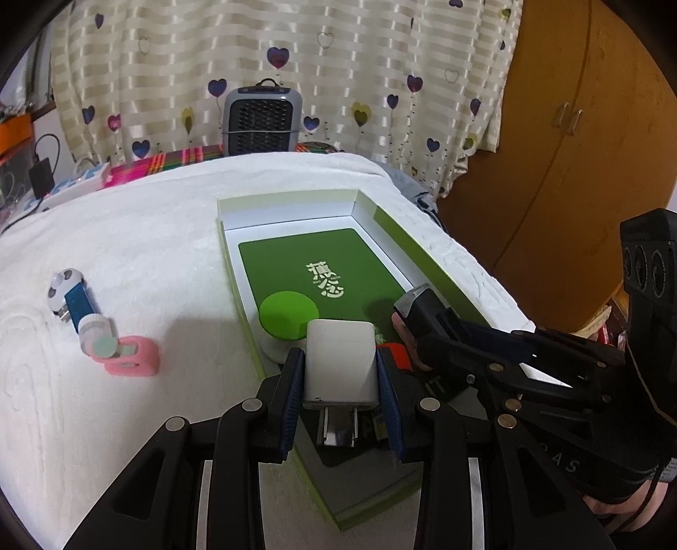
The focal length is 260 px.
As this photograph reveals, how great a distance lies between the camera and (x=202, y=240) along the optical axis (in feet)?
0.705

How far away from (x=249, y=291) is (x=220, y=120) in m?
0.539

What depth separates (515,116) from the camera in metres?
0.584

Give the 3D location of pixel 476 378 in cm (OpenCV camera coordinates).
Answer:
(6.3, 4.1, 10.1)

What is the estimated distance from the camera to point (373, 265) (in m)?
0.232

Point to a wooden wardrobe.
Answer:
(571, 127)

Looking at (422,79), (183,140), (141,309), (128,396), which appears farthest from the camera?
(422,79)

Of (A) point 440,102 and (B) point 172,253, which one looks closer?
(B) point 172,253

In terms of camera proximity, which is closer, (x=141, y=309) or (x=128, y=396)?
(x=128, y=396)

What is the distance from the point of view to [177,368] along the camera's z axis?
134 millimetres

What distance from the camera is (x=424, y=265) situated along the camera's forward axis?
0.676 ft

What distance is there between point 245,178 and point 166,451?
0.322 meters

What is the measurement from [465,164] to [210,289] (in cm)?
96.3

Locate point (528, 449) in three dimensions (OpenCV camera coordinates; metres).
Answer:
(0.054, 0.046, 0.048)

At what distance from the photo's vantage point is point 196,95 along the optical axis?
409 millimetres

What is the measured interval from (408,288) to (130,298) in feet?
0.762

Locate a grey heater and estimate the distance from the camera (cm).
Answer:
(263, 116), 30.8 cm

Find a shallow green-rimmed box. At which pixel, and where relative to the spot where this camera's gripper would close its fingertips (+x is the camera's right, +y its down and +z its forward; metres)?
(292,203), offset (-0.043, -0.115, 0.110)

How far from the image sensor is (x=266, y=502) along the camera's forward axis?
95 mm

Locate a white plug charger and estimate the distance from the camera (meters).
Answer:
(341, 364), 0.108 meters

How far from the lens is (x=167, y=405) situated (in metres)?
0.117
